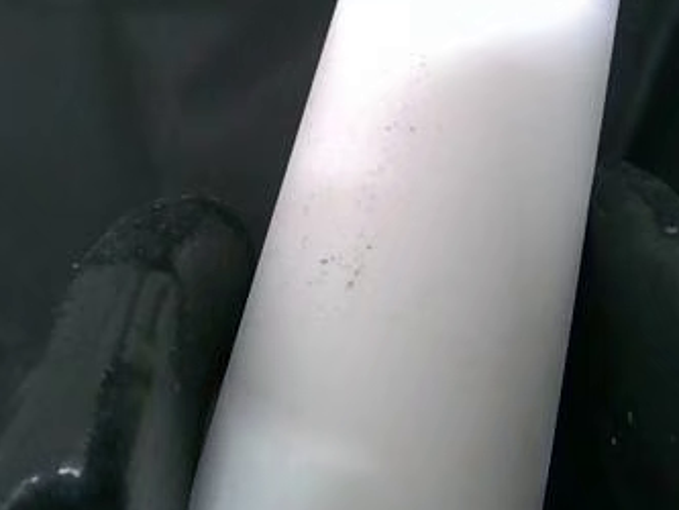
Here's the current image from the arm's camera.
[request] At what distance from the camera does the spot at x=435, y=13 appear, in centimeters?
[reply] 9.3
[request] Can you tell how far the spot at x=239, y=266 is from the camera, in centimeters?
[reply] 9.5
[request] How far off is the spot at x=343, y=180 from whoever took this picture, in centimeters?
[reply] 8.8
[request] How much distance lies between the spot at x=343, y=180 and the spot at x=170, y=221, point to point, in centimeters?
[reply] 1.9
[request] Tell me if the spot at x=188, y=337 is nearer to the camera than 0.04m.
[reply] no
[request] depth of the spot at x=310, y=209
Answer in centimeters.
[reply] 8.8
